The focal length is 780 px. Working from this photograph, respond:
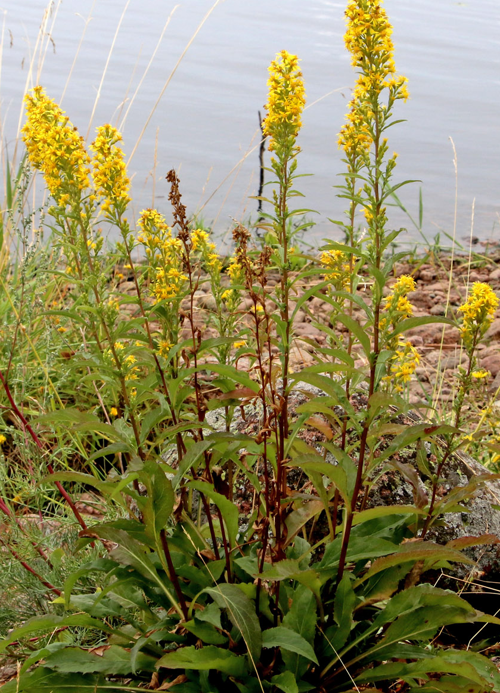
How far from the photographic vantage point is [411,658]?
2.17m

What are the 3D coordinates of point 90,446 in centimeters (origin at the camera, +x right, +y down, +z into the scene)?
(-82, 52, 407)

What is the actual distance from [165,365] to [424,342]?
148 inches

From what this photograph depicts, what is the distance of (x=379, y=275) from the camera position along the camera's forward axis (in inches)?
74.0

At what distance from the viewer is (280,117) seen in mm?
2098

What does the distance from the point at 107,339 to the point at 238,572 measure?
0.82m

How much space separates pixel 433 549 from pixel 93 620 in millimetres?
986

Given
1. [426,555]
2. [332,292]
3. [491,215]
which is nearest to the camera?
[426,555]

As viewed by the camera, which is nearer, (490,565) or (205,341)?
(205,341)

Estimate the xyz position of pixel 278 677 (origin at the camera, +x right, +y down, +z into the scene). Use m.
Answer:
(0.07, 0.86, 2.04)

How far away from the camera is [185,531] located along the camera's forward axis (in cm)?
237

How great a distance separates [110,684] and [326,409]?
973mm

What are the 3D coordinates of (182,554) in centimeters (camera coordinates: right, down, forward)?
(-20, 61, 232)

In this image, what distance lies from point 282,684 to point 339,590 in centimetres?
30

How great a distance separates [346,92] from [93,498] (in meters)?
8.62

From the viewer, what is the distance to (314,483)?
2.14 meters

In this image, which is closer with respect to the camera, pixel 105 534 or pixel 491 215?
pixel 105 534

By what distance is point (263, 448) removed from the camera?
2238 millimetres

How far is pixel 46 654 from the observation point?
7.07 feet

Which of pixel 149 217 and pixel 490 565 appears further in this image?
pixel 490 565

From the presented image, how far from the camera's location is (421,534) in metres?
2.71

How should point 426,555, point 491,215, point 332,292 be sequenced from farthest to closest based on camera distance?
point 491,215 → point 332,292 → point 426,555

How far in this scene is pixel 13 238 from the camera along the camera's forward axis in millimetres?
5623
